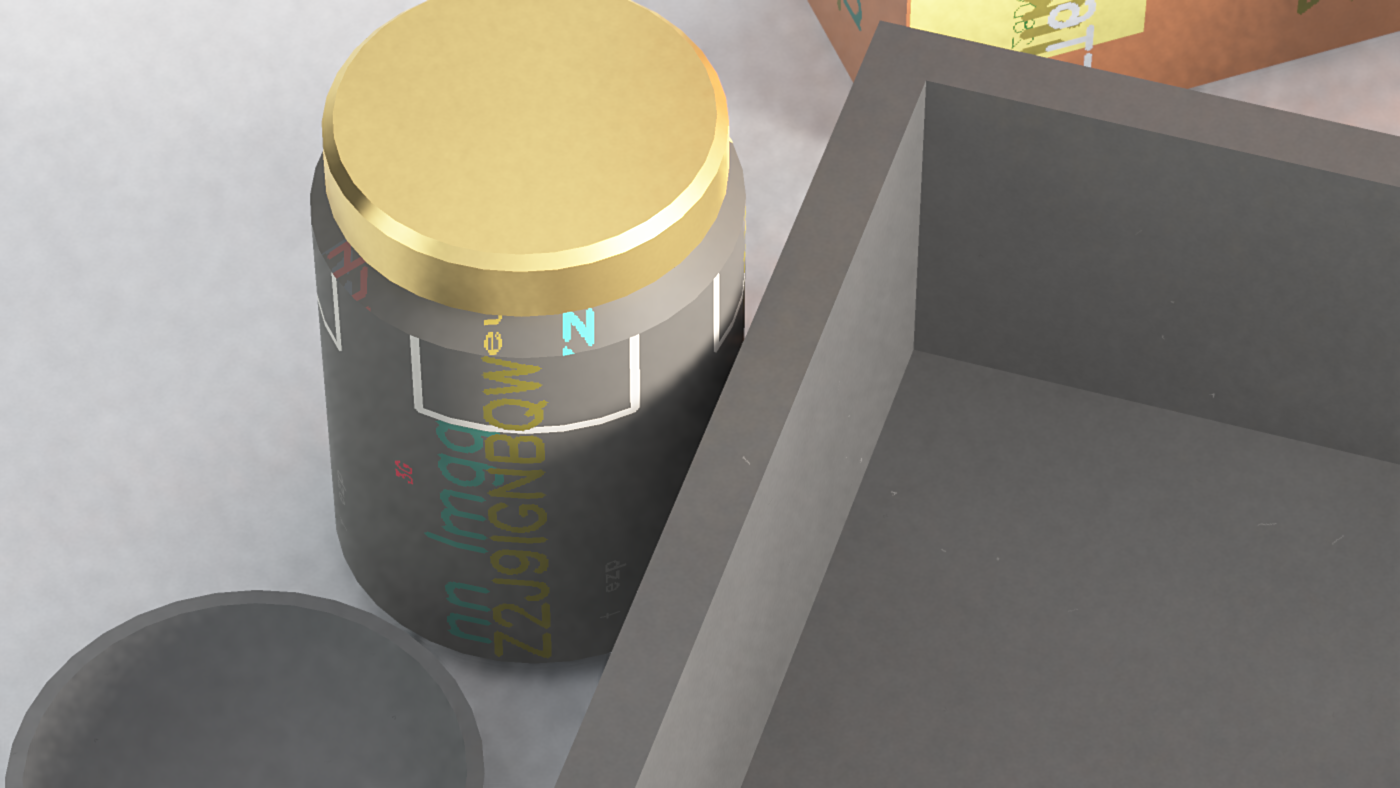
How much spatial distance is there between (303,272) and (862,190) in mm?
138

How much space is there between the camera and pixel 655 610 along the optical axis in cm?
83.7

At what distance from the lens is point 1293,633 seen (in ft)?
3.04

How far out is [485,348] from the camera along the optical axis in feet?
2.81

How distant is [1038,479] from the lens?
0.95 meters

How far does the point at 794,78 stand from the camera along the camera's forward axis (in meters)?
1.02

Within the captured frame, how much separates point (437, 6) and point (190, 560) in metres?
0.12

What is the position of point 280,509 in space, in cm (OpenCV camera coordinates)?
(-7.8, 2.1, 95.0)

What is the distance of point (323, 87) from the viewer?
3.356ft

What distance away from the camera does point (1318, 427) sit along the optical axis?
3.126 ft

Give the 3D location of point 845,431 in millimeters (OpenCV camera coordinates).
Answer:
(26, 7, 922)

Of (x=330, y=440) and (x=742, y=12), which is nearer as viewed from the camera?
(x=330, y=440)

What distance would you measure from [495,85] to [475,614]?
0.327 ft

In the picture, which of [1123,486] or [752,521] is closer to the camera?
[752,521]

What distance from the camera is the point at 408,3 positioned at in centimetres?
103.9

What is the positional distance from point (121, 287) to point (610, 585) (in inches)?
5.37

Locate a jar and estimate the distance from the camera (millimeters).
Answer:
(521, 311), 852 millimeters

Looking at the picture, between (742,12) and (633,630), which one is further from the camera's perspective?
(742,12)
